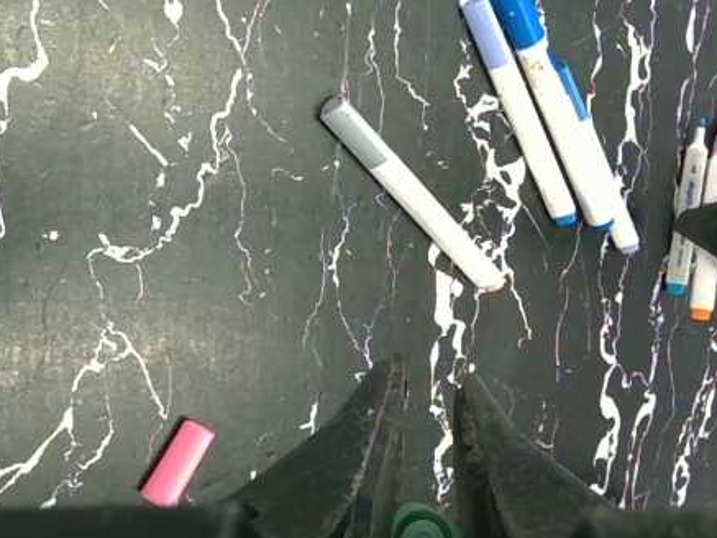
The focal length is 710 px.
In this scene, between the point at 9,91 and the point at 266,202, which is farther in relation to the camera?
the point at 266,202

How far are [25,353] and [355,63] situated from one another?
0.156m

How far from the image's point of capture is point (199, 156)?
0.829ft

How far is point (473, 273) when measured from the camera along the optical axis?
32.8cm

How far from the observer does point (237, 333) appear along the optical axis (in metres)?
0.271

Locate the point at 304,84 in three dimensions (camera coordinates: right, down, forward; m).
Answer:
(-0.019, -0.069, 0.271)

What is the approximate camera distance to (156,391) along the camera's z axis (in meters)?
0.257

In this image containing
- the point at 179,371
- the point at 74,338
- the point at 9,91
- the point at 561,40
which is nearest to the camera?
the point at 9,91

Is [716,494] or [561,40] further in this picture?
[716,494]

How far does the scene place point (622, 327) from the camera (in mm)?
417

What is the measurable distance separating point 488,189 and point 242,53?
0.440ft

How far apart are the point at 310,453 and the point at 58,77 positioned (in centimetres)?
17.2

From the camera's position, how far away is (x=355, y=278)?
298 millimetres

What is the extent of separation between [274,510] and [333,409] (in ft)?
0.751

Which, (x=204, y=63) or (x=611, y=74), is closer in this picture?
(x=204, y=63)

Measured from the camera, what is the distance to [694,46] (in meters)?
0.415

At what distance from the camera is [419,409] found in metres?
0.331

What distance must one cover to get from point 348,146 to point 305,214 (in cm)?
3.1

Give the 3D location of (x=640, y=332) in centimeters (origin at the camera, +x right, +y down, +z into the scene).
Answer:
(17.8, 4.0, 43.0)

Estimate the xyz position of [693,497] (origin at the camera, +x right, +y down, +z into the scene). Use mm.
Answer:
(257, 175, 511)

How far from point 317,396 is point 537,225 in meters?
0.146

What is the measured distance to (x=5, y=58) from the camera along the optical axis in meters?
0.216

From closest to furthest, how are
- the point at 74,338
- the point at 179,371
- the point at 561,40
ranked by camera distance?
1. the point at 74,338
2. the point at 179,371
3. the point at 561,40
